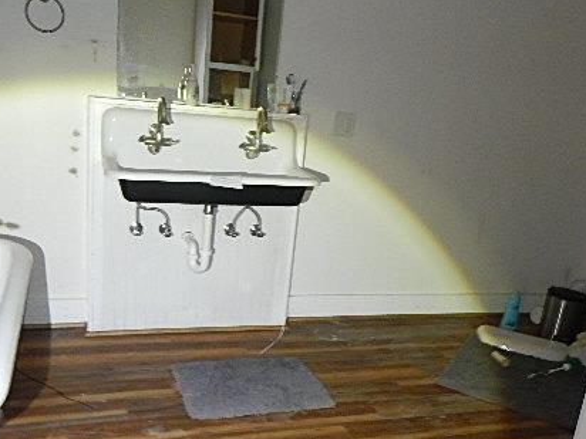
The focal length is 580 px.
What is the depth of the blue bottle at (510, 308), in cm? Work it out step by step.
Opposite edges: (514, 291), (508, 329)
Real size ≈ 24.2 cm
Size in the image = sqrt((514 - 508)^2 + (329 - 291)^2) = 38 px
Depth = focal length * real size / size in the image = 580 * 24.2 / 38 = 369.4 cm
